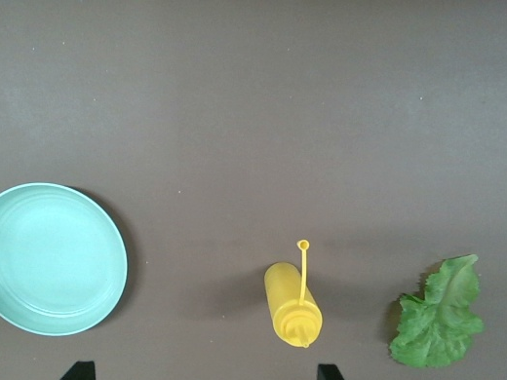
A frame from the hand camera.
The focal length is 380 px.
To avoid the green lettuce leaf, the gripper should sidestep left.
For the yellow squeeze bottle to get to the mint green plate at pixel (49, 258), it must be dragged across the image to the left.
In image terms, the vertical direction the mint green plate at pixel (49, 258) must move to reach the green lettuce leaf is down.
